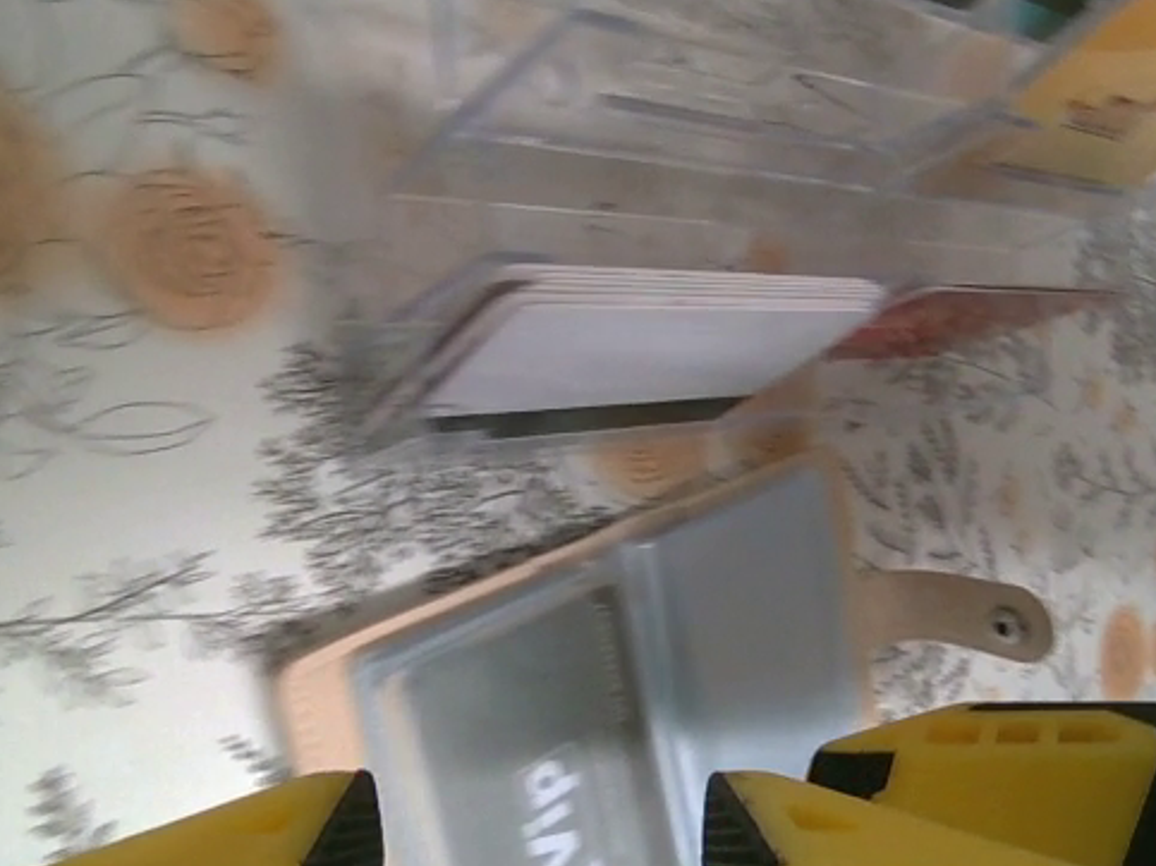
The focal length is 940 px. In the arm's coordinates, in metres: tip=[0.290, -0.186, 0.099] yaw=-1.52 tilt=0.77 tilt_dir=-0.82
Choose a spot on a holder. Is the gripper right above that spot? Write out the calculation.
Holder: at (326, 699)
Spot straight below the gripper: (251, 677)
Error right in the picture ~ 0.012 m
Error up in the picture ~ -0.006 m
Picture right, in the arm's axes = (cos(yaw), sin(yaw)) = (cos(-1.52), sin(-1.52)) = (0.051, -0.999)
Picture up, in the arm's axes = (-sin(yaw), cos(yaw)) = (0.999, 0.051)
Move = error right * picture right + error up * picture up = 0.012 * (0.051, -0.999) + (-0.006) * (0.999, 0.051) = (-0.005, -0.012) m
New position = tip + move = (0.290, -0.186) + (-0.005, -0.012) = (0.285, -0.198) m
Distance to move = sqrt((-0.005)**2 + (-0.012)**2) = 0.013 m
Lined up (within 0.02 m)? 0.013 < 0.02, so yes
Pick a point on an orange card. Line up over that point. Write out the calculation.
Orange card: at (1140, 101)
Spot straight below the gripper: (251, 677)
Error right in the picture ~ 0.159 m
Error up in the picture ~ 0.109 m
Picture right, in the arm's axes = (cos(yaw), sin(yaw)) = (cos(-1.52), sin(-1.52)) = (0.051, -0.999)
Picture up, in the arm's axes = (-sin(yaw), cos(yaw)) = (0.999, 0.051)
Move = error right * picture right + error up * picture up = 0.159 * (0.051, -0.999) + 0.109 * (0.999, 0.051) = (0.117, -0.153) m
New position = tip + move = (0.290, -0.186) + (0.117, -0.153) = (0.407, -0.339) m
Distance to move = sqrt(0.117**2 + (-0.153)**2) = 0.193 m
Lined up to begin with (within 0.02 m)? 0.193 >= 0.02, so no
